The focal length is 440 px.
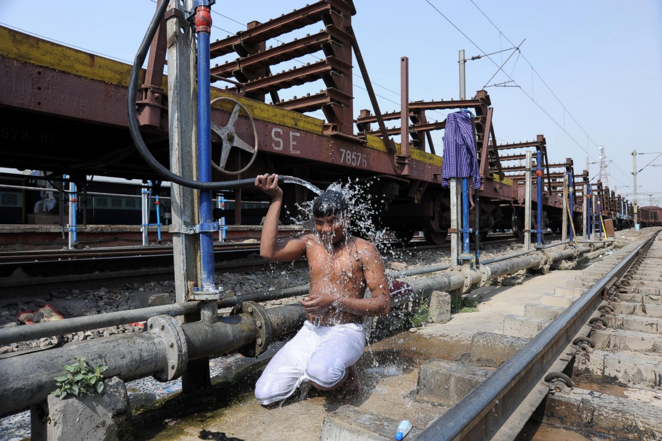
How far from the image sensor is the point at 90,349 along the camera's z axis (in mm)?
2037

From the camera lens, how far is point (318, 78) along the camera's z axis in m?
6.62

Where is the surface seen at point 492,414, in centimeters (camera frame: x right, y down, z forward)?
(66, 79, 178)

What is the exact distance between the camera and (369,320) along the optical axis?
3.91 m

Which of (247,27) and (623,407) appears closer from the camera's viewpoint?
(623,407)

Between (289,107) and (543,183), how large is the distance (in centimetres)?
894

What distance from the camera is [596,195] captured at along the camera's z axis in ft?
82.9

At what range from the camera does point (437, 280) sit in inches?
192

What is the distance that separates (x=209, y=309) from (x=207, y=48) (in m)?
1.60

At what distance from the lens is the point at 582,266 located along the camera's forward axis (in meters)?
10.8

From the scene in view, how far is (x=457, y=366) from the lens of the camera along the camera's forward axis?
8.05 ft

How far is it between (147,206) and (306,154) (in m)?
6.17

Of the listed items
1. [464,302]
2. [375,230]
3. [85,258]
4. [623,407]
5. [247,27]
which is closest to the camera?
[623,407]

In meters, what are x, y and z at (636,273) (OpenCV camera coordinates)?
(4.77, 0.82, 6.79)

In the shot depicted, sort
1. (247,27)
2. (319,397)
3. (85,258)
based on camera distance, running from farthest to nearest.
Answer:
(247,27), (85,258), (319,397)

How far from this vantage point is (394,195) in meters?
8.40

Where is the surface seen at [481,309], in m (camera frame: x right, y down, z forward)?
(1.86, 1.10, 5.38)

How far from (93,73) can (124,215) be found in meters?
14.0

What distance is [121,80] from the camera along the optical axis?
13.6 feet

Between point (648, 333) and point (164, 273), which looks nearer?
point (648, 333)

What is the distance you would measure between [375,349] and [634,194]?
179 feet

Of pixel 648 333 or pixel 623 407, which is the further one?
pixel 648 333

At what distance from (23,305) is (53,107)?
2130mm
